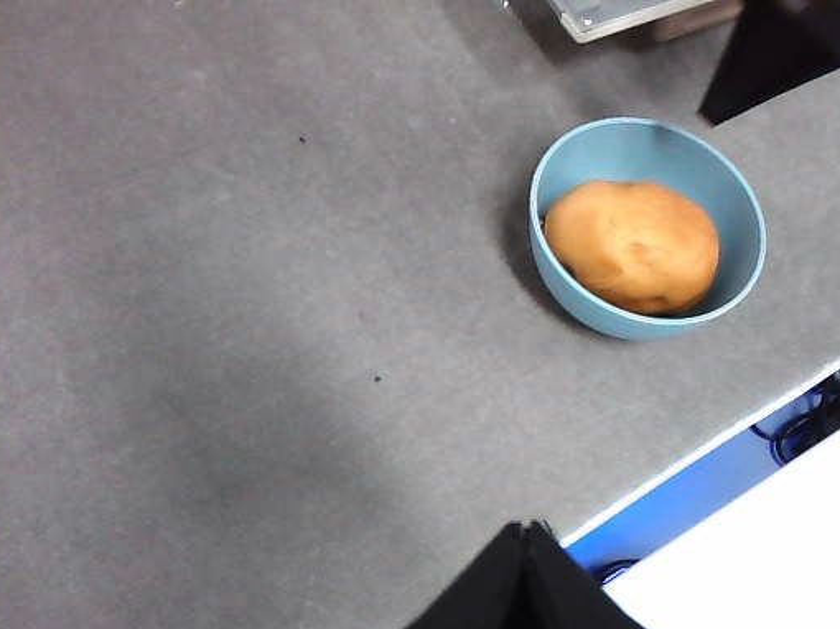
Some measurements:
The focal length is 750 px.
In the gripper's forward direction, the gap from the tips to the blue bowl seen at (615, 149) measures 31 cm.
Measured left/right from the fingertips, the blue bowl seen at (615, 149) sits 5 cm right.
